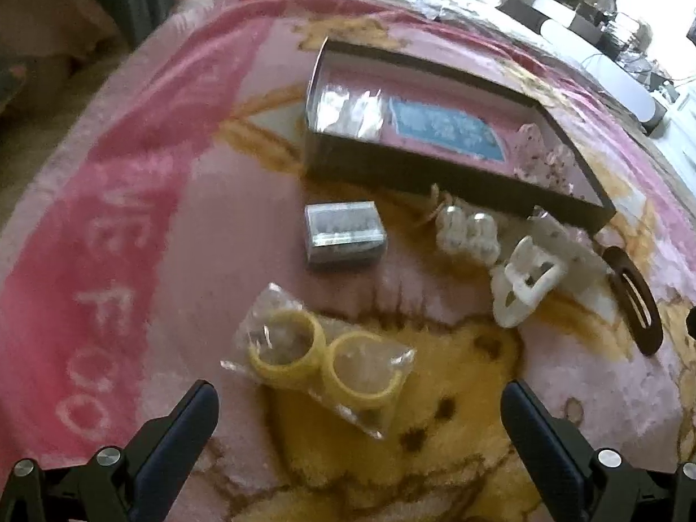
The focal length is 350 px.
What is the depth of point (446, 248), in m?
0.209
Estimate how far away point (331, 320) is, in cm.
17.3
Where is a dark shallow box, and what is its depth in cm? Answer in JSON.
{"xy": [432, 178], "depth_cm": 24.2}
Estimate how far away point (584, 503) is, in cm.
5.6
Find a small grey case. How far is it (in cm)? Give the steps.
Location: (344, 231)
Edge pixels: (306, 237), (385, 234)
Size in pixels = √((385 - 306)² + (237 - 234)²) = 79 px
Physical size ≈ 4.4 cm
Distance = focal length × physical size / size in pixels = 350 × 4.4 / 79 = 19.5 cm
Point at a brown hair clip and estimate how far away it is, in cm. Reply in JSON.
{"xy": [635, 308], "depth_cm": 23.8}
